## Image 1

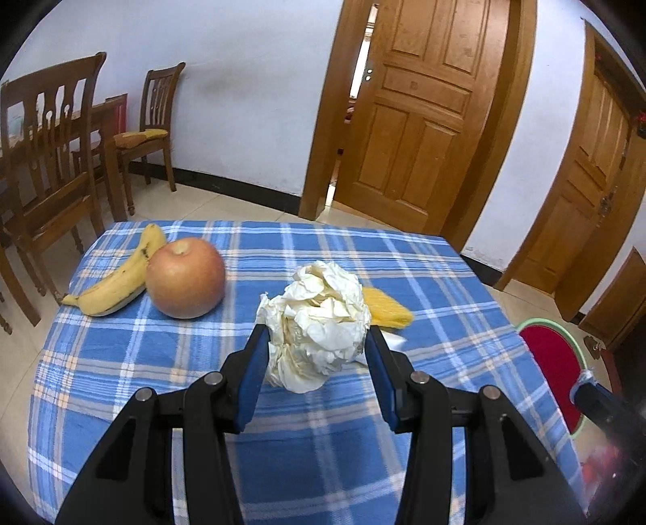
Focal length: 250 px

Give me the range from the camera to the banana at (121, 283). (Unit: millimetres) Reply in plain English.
The photo places the banana at (121, 283) at a depth of 170 mm.
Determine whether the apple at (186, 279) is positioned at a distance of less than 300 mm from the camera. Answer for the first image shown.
yes
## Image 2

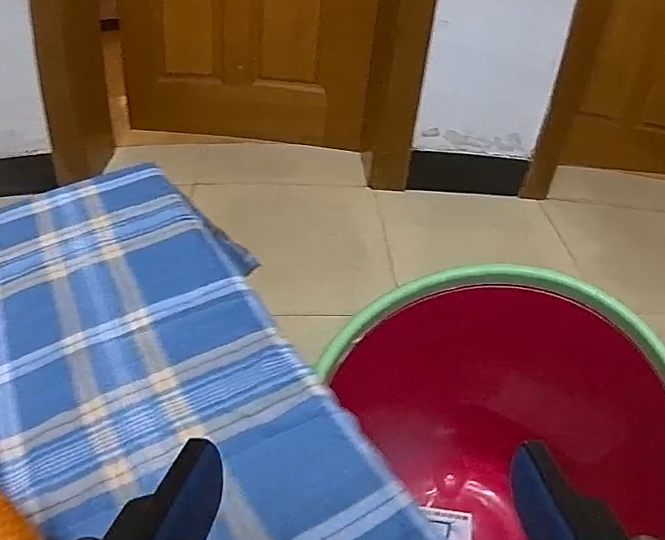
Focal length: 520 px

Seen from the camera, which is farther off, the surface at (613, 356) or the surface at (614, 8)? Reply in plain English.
When the surface at (613, 356) and the surface at (614, 8) are compared by camera distance, the farther is the surface at (614, 8).
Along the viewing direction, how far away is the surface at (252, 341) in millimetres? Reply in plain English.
The surface at (252, 341) lies at roughly 263 mm from the camera.
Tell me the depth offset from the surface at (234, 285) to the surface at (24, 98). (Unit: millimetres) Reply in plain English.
The surface at (24, 98) is more remote from the camera than the surface at (234, 285) by 854 mm.
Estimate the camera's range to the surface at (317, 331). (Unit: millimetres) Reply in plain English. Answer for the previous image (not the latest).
The surface at (317, 331) sits 102 mm from the camera.
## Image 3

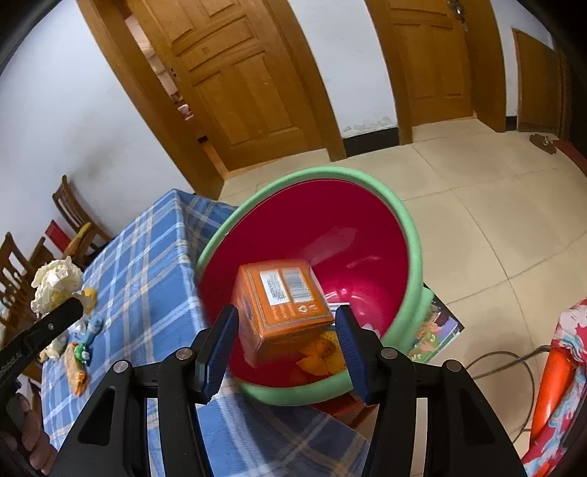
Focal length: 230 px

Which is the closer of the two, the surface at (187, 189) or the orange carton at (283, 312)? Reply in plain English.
Comparing the surface at (187, 189) with the orange carton at (283, 312), the nearer to the camera is the orange carton at (283, 312).
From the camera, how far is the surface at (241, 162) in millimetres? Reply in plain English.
In this image, the depth of the surface at (241, 162) is roughly 1584 mm.
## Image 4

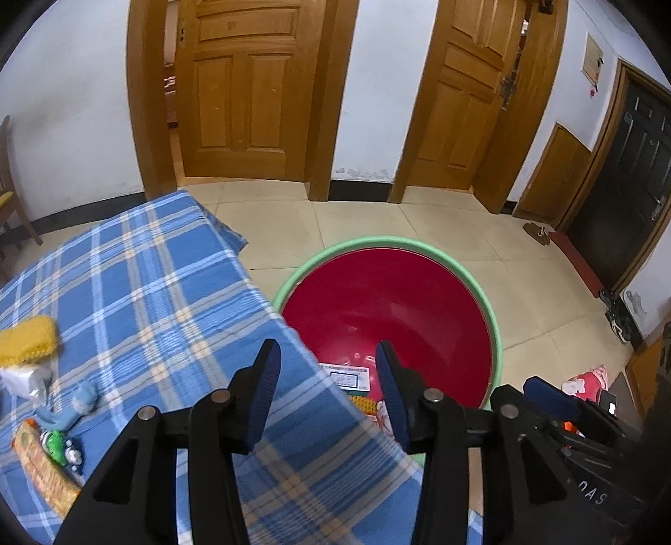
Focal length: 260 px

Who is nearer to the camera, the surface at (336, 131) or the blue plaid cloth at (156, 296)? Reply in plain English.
Comparing the surface at (336, 131) with the blue plaid cloth at (156, 296), the nearer to the camera is the blue plaid cloth at (156, 296).
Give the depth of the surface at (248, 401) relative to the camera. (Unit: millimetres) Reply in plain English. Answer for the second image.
In camera coordinates, the surface at (248, 401) has a depth of 234 mm.
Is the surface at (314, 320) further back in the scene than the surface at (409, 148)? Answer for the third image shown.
no
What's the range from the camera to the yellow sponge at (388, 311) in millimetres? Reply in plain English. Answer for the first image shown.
The distance between the lens and the yellow sponge at (388, 311) is 205 mm.
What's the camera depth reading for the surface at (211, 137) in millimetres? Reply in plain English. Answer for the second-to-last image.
Relative to the camera, the surface at (211, 137) sits at a depth of 1449 mm.
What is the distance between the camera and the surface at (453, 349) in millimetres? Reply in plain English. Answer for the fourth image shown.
The surface at (453, 349) appears at a camera distance of 305 mm.
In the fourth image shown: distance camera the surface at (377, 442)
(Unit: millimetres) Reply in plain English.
In camera coordinates, the surface at (377, 442) has a depth of 142 mm.
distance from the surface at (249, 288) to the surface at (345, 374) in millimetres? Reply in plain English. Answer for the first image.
The segment joining the surface at (249, 288) and the surface at (345, 374) has a length of 124 mm.
